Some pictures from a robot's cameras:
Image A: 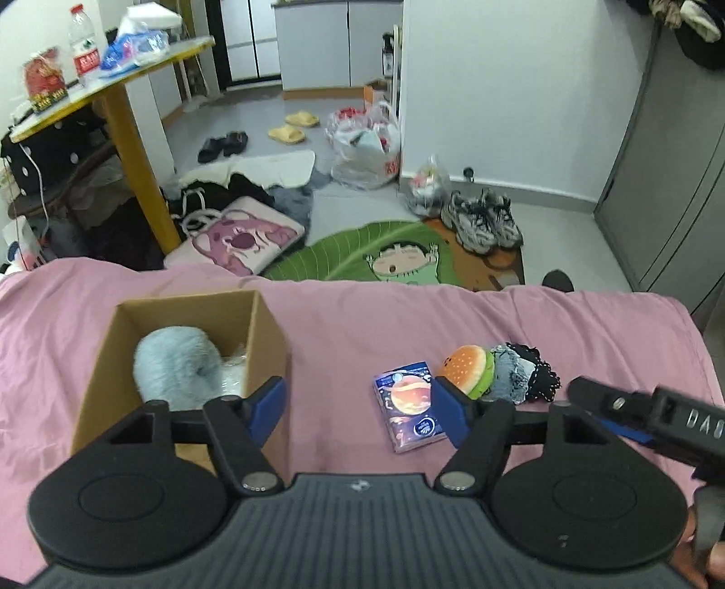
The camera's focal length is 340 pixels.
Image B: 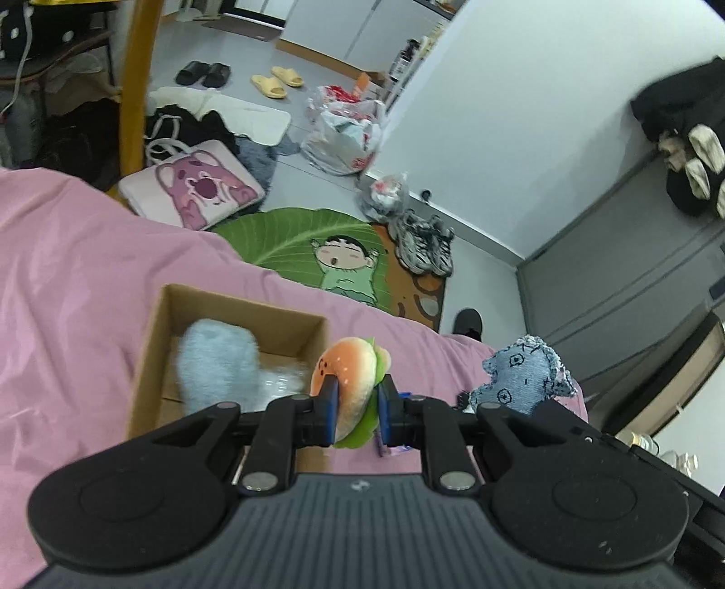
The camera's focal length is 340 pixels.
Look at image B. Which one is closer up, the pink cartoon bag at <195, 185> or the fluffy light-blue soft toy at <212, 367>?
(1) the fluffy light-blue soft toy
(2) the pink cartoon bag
(1) the fluffy light-blue soft toy
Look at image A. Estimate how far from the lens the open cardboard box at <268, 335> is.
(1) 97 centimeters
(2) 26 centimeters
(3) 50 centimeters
(2) 26 centimeters
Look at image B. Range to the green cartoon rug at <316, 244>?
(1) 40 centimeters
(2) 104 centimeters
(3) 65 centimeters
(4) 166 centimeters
(2) 104 centimeters
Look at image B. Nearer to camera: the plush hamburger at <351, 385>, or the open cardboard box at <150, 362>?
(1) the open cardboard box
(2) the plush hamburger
(2) the plush hamburger
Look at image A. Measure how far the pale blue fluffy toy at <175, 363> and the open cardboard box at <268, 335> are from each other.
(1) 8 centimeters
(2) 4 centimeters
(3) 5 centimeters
(1) 8 centimeters
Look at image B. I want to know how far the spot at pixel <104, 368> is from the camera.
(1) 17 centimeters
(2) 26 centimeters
(2) 26 centimeters
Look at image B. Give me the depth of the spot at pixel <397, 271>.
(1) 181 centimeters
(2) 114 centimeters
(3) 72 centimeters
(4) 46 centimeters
(2) 114 centimeters
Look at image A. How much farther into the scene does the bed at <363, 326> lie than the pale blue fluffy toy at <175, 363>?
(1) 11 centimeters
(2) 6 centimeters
(1) 11 centimeters
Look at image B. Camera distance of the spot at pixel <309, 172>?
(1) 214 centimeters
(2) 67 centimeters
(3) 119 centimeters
(3) 119 centimeters
